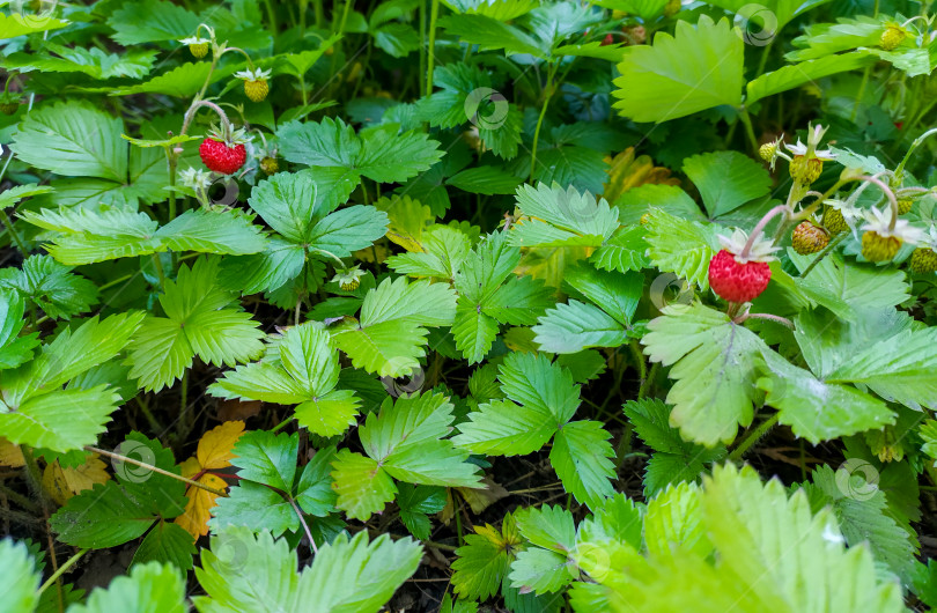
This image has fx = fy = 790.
In camera coordinates, the hairy stem near (156, 470) has a depth of 21.2 centimeters.
The segment joining the trifoliate leaf near (310, 588) and the red ripe strawberry near (740, 267) has a length of 11.9 centimeters.
In camera coordinates, the trifoliate leaf near (310, 588) has a depth of 17.0 centimeters.
The green strawberry leaf near (706, 370) appears at a camera distance of 18.4 centimeters.
In this image, the depth of the yellow leaf near (199, 466) is roughly 23.7 centimeters.
Out of the point at (429, 273) and the red ripe strawberry near (740, 267), the one further from the camera is the point at (429, 273).
